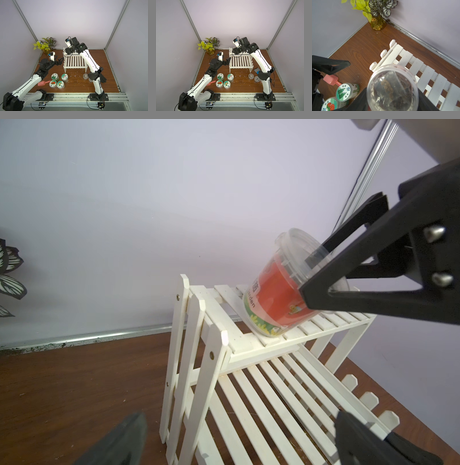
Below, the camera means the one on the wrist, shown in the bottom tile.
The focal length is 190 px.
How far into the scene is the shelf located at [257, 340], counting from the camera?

16.9 cm

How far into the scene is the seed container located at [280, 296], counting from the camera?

14.0 cm

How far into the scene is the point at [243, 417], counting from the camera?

25.8 cm

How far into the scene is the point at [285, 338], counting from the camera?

18.3 cm

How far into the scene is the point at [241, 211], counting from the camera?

53.7 cm

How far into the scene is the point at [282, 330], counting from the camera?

16.5 cm

